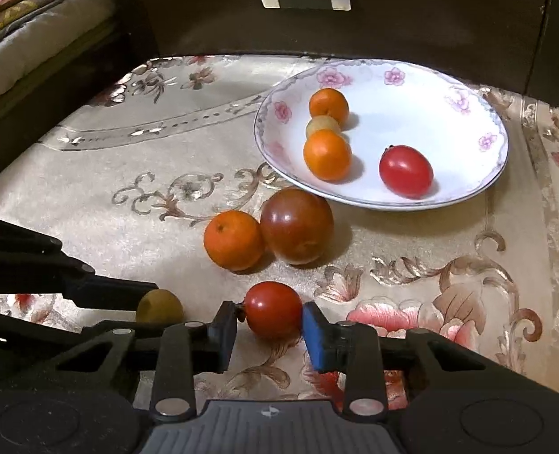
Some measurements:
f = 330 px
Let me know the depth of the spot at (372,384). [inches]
Close to 2.5 inches.
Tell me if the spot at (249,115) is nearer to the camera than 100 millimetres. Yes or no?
no
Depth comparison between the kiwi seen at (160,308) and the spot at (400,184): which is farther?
Farther: the spot at (400,184)
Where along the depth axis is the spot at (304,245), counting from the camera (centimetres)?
Roughly 17.3 centimetres.
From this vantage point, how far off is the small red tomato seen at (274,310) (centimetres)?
Close to 13.9 centimetres.
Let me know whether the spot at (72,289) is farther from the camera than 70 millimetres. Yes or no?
yes
